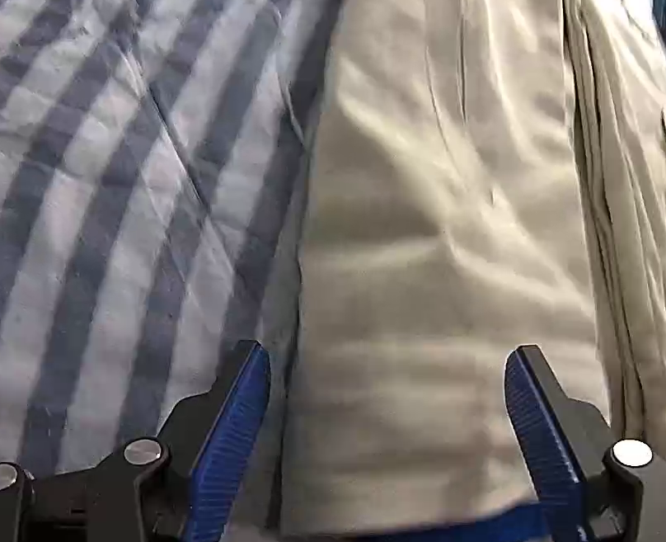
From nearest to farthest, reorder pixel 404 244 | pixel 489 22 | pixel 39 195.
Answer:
pixel 39 195, pixel 404 244, pixel 489 22

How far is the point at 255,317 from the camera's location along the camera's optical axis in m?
0.143

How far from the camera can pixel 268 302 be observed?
5.76 inches

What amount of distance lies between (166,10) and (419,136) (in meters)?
0.095

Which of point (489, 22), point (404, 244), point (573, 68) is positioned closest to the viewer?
point (404, 244)

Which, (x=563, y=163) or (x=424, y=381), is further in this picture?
(x=563, y=163)

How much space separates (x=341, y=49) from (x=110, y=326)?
11.6 centimetres

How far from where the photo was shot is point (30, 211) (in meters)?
0.114

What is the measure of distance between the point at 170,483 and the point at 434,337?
0.264 feet

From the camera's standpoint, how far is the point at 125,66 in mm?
135

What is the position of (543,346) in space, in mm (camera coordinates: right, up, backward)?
(69, -26, -156)

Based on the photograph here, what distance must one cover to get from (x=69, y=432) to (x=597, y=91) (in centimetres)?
30.4

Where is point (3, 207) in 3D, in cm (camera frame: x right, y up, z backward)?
(-8.5, 1.4, -11.0)

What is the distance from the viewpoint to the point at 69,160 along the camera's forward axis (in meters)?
0.122

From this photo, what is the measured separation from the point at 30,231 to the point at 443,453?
118mm

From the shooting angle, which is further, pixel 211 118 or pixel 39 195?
pixel 211 118

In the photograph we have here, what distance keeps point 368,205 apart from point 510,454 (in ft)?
0.267

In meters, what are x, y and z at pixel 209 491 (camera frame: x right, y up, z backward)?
(-0.021, -0.037, -0.078)

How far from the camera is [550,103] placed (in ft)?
0.741

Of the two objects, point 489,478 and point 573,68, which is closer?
point 489,478

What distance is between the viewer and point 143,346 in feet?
0.408

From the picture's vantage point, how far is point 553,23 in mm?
248

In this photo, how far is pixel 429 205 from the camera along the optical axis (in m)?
0.145
